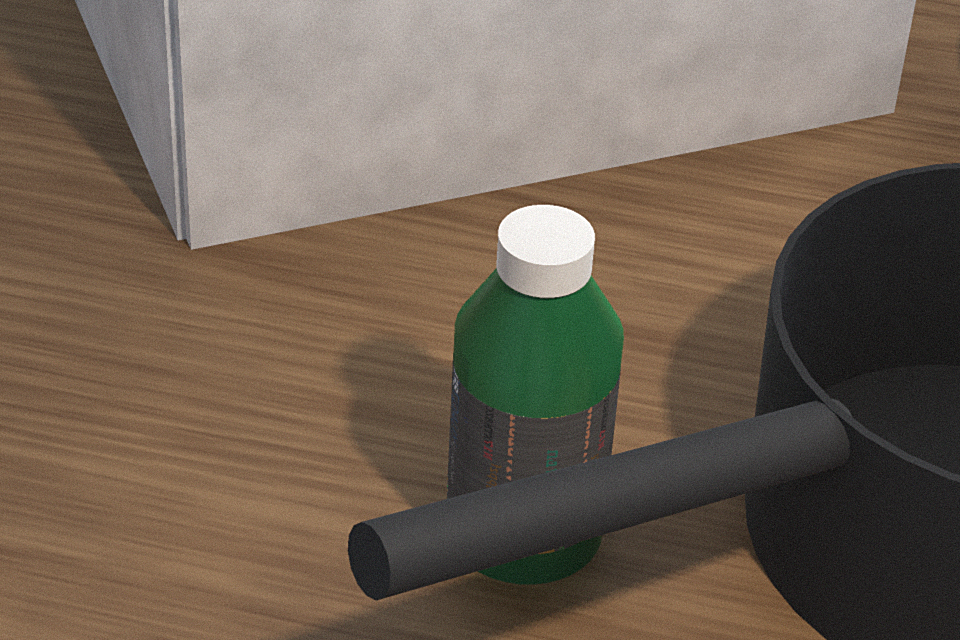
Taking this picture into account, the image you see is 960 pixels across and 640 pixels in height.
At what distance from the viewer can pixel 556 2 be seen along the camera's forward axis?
2.907 ft

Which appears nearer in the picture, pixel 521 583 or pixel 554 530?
pixel 554 530

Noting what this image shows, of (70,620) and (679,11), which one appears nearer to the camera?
(70,620)

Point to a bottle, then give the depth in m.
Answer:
(534, 372), 0.711 m

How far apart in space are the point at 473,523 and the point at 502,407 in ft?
0.325

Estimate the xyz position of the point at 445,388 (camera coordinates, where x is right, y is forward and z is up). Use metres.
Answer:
(-0.013, 0.844, -0.025)

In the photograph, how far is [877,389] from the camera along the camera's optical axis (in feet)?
2.779

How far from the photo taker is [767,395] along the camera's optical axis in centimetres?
75.1

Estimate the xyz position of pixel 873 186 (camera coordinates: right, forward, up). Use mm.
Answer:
(137, 792, 46)

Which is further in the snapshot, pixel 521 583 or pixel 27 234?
pixel 27 234

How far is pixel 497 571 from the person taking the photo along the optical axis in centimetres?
76.9

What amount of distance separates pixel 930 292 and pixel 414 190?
8.43 inches

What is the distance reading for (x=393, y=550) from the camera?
2.006 feet

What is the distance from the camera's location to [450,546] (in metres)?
0.621

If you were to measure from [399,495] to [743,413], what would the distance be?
0.134 metres

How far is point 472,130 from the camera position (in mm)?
912

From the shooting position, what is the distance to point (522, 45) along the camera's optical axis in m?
0.894

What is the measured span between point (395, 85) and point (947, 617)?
30.7cm
